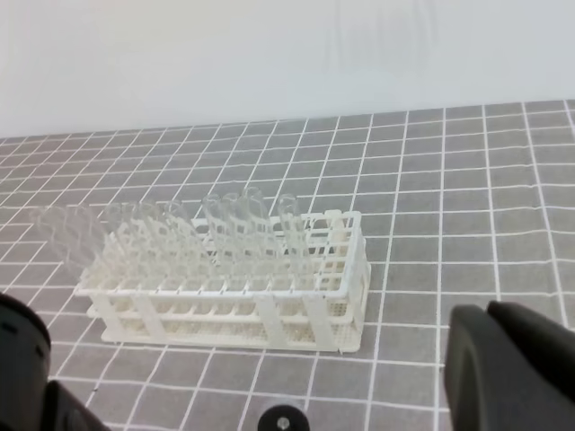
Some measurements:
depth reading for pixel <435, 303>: 468 millimeters
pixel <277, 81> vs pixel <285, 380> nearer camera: pixel <285, 380>
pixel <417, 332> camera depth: 447 millimeters
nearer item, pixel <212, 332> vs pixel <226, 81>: pixel <212, 332>
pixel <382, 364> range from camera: 430 millimeters
